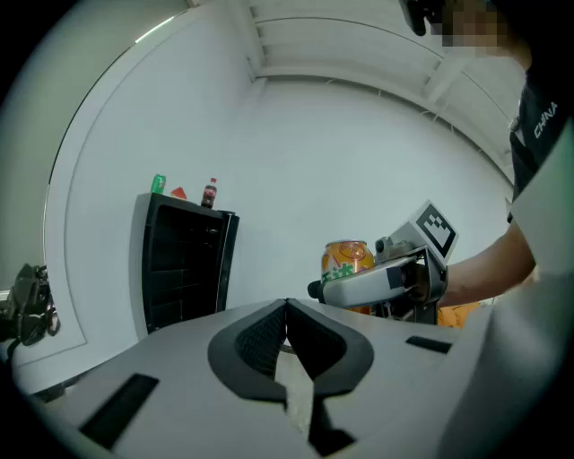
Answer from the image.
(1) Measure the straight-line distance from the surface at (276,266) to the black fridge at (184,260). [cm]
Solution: 63.2 cm
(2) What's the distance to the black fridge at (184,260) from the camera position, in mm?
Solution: 771 mm
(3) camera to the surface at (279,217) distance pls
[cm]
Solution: 91.1 cm
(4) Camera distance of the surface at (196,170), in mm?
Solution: 845 mm
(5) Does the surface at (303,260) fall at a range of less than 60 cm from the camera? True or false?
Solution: false
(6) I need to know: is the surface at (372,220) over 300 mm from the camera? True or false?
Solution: true
